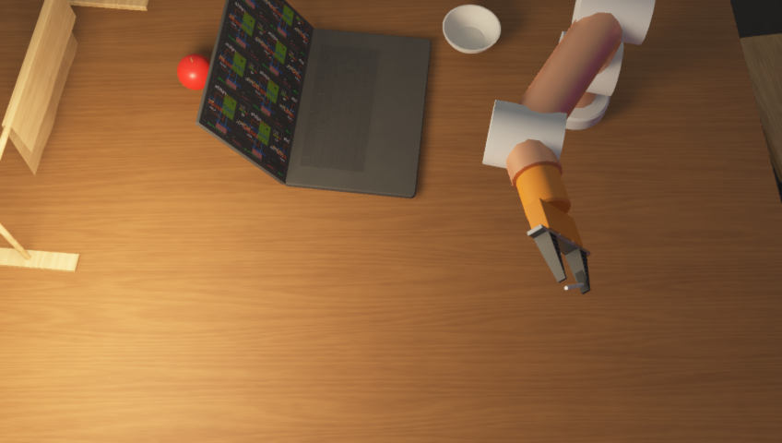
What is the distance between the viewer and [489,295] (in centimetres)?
135.4

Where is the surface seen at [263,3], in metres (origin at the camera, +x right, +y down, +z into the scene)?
(-0.225, -0.383, 1.458)

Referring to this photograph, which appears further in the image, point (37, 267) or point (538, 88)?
point (37, 267)

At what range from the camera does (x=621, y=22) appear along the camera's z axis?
1189mm

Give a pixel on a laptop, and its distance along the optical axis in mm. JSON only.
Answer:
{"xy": [316, 101], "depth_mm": 1501}

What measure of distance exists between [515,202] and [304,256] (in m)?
0.373

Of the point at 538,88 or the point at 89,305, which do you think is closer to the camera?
the point at 538,88

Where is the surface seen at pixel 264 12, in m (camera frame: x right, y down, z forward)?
(-0.223, -0.367, 1.456)

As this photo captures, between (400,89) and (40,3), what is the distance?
726 mm

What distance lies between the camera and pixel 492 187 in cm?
144.2

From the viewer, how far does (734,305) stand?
4.438 feet

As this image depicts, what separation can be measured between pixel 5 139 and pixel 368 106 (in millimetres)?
599

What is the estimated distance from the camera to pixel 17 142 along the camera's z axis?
1314mm

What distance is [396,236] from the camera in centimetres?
139.8

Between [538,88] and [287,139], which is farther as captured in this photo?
[287,139]

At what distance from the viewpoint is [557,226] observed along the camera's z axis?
1.076 m

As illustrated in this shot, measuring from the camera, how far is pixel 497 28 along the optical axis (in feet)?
5.109

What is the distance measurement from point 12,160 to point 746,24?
229.7cm
